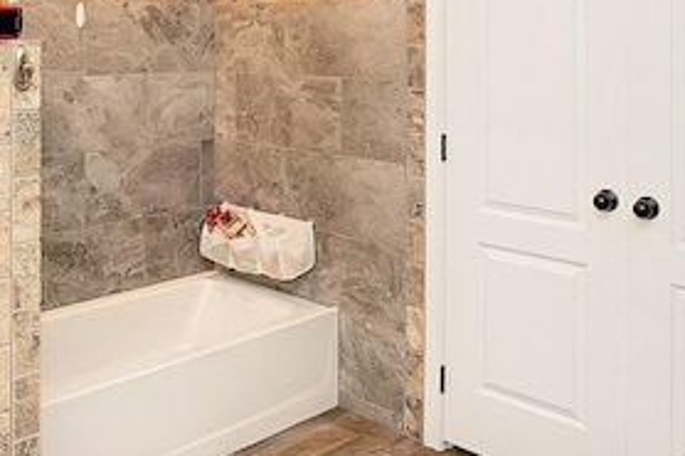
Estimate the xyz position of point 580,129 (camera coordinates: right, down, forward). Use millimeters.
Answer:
(728, -317, 2877)

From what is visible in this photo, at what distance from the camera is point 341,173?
11.5 feet

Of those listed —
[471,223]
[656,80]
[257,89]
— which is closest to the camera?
[656,80]

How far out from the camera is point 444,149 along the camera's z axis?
3219 millimetres

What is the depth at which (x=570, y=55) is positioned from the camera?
286 centimetres

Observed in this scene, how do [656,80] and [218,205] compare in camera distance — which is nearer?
[656,80]

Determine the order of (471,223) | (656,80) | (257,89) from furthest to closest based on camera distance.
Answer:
(257,89), (471,223), (656,80)

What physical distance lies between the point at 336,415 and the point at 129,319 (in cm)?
92

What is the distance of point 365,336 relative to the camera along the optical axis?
3.53 meters

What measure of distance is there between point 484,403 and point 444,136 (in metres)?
0.95

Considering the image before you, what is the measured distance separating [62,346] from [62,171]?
69 cm

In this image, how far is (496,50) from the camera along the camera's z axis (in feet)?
9.93

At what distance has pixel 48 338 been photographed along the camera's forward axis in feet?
10.6

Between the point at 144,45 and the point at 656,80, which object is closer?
the point at 656,80

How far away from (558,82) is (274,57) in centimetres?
126

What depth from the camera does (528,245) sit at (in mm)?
3048

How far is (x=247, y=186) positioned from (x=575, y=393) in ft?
5.24

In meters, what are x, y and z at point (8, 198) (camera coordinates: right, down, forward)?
(-0.80, -0.07, 1.99)

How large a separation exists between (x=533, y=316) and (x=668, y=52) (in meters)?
0.95

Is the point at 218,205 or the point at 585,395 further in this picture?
the point at 218,205

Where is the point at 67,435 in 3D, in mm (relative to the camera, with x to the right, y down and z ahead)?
(-849, 638, 2644)

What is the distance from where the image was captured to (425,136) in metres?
3.24

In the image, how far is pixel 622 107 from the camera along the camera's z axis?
278cm
